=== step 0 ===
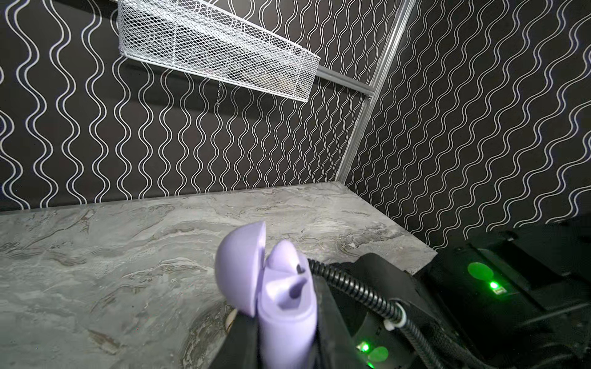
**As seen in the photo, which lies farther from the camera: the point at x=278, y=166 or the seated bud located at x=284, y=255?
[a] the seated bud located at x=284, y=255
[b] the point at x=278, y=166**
b

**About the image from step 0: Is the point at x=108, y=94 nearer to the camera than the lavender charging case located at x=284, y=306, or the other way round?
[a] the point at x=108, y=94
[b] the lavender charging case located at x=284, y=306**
b

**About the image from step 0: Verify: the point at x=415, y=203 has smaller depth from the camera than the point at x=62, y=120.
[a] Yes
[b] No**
b

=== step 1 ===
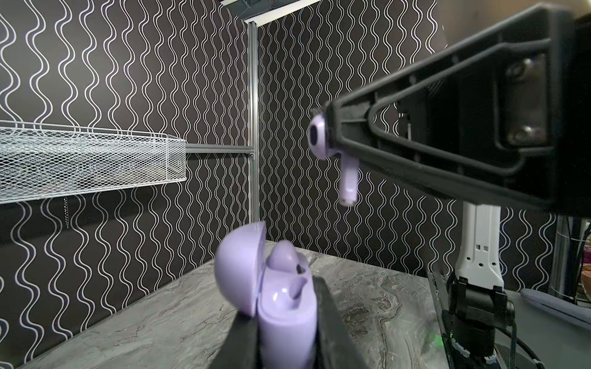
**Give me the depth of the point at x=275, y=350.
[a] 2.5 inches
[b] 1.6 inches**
a

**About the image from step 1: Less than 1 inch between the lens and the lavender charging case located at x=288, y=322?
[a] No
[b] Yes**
a

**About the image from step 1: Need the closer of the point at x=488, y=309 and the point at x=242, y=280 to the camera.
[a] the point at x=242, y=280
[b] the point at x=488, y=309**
a

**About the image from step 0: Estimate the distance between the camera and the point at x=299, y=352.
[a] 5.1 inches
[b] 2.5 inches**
b

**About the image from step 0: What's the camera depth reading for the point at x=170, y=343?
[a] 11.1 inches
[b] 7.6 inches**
a

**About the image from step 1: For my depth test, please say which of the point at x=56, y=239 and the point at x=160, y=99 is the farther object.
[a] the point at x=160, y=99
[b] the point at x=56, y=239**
a

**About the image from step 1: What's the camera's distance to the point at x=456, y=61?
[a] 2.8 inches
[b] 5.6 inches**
a

